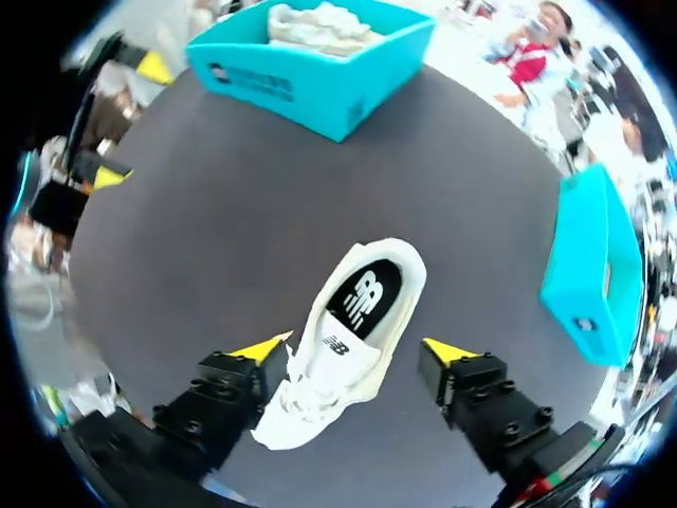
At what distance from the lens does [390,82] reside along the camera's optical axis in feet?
0.88

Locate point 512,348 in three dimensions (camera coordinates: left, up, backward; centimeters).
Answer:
(-25.6, -14.3, -27.2)

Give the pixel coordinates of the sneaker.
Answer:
(318, 25)

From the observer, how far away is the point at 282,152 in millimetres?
284

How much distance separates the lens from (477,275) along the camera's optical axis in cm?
28.1

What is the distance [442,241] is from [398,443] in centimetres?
30.5

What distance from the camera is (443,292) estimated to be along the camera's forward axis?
275 mm

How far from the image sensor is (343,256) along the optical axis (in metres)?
0.27

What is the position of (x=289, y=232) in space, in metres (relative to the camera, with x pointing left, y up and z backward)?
(0.081, 0.035, -0.271)

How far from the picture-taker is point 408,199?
0.29 m

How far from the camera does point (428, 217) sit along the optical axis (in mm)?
286

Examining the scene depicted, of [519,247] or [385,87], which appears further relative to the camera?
[519,247]

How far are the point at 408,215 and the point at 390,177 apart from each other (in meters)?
0.06

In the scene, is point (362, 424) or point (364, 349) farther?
point (362, 424)

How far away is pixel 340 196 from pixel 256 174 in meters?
0.13

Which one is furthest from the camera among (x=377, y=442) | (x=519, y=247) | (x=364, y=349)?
(x=519, y=247)

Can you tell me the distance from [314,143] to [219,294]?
9.83 inches

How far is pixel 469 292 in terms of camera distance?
27.8cm
